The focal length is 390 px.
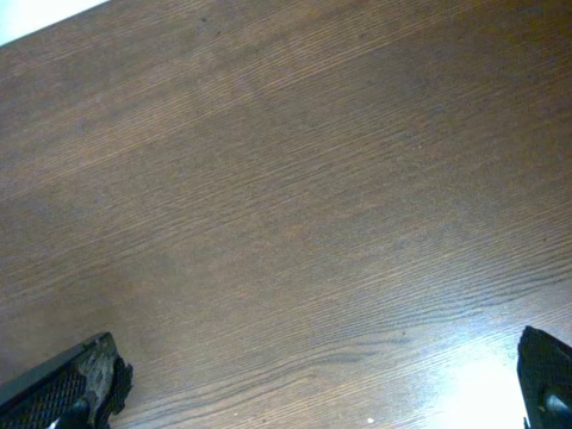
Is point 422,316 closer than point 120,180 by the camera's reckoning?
Yes

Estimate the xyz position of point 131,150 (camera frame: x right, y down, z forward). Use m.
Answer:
(-0.153, -0.064, 0.391)

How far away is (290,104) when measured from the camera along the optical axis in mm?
379

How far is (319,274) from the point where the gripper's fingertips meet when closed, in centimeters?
28.2

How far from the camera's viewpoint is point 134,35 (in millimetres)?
393

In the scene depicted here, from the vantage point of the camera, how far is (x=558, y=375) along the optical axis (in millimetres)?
74

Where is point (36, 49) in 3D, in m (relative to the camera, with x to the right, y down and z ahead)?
(-0.253, -0.168, 0.401)

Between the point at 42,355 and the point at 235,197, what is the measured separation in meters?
0.25

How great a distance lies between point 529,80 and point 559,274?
0.19 meters

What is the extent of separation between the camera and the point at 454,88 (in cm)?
36.6

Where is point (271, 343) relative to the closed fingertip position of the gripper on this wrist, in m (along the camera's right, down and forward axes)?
(-0.018, 0.091, 0.283)

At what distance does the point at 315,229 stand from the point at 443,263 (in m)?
0.13

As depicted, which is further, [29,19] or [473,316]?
[29,19]

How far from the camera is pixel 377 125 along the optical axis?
37.1 centimetres

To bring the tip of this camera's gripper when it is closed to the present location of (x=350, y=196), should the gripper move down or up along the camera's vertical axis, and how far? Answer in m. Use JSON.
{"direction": "up", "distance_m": 0.052}

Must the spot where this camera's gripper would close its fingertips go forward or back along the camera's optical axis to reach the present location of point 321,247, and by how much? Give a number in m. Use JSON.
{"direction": "forward", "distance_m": 0.280}

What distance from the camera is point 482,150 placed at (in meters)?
0.36

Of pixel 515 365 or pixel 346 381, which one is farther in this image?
pixel 346 381

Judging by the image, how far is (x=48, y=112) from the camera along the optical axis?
15.71 inches

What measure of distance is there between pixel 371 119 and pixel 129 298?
296 millimetres

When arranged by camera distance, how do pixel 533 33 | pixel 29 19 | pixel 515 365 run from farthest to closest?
pixel 29 19
pixel 533 33
pixel 515 365

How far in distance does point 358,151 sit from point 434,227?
0.10 meters

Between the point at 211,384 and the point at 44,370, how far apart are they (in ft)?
1.11

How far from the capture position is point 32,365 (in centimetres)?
39.7

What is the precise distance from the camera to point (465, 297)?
1.190ft

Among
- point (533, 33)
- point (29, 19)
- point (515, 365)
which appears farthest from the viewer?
point (29, 19)

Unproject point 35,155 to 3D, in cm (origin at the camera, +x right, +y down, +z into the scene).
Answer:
(-25.3, -6.0, 40.0)
